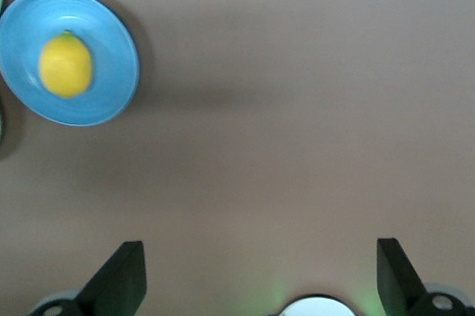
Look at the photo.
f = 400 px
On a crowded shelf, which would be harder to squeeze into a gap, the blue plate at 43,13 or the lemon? the blue plate
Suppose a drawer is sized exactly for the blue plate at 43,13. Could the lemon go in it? yes
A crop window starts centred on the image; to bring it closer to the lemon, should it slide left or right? left
